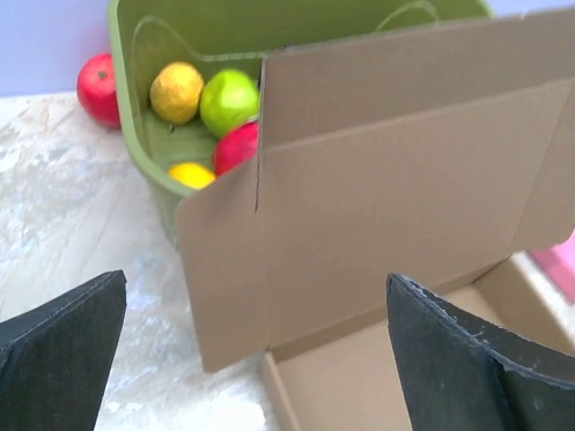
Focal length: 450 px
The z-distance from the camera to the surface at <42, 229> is 44.3cm.
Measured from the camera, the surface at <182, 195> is 29.6cm away.
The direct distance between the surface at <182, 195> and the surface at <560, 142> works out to 29.6cm.
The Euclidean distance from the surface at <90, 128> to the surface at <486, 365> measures 52.3cm.
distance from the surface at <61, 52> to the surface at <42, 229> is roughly 20.6cm
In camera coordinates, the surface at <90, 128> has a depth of 51.4cm.
